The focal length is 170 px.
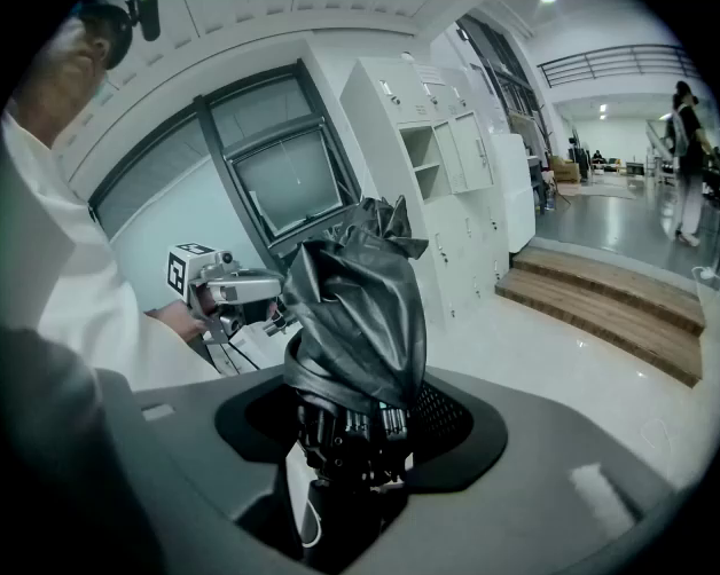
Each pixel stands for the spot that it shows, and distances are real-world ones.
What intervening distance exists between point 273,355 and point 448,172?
154.4cm

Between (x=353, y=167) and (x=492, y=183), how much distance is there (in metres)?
1.014

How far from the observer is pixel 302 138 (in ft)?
3.785

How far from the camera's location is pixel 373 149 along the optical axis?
2.926ft

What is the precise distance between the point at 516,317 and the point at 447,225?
36.99 inches

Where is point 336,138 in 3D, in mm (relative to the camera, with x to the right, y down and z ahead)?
(-193, -1201, 1124)

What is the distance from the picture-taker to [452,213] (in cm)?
92.4

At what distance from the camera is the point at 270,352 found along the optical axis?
98.9cm

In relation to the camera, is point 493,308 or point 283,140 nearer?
point 283,140

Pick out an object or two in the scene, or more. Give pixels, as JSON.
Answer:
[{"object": "umbrella", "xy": [354, 328]}]

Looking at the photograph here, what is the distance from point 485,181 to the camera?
71.8 cm

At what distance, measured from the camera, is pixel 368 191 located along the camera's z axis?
1247 mm

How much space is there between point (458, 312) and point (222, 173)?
2032 mm

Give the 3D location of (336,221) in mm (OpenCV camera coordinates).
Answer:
(-195, -546, 1372)

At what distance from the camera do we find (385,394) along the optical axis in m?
0.081

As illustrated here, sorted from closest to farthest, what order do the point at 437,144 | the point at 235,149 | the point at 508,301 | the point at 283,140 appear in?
the point at 437,144 < the point at 235,149 < the point at 283,140 < the point at 508,301

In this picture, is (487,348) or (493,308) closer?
(487,348)

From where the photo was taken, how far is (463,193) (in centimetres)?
90.6
